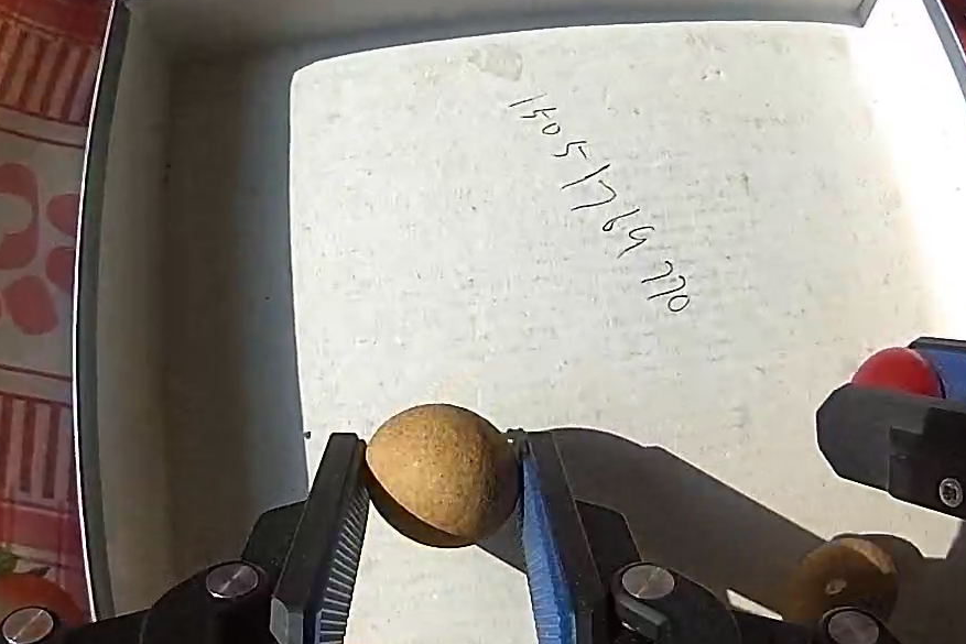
Asked which side of the red tomato @ (897, 369) the round brown fruit @ (444, 472) is on, which answer would be the truth, left or right?
a: right b: left
b

Suppose a tracker confused the two and placed the round brown fruit @ (444, 472) at the red tomato @ (897, 369)'s location. In the image, is its error toward the right or left?
a: right b: left
a

Which side of the image centre has room free of the white tray @ (334, 225), right or left?
a: left b: right
b

Which image half, right or left, should the arm drop a lid in so it shares a side with the part of the white tray @ (334, 225)?
a: right b: left
b

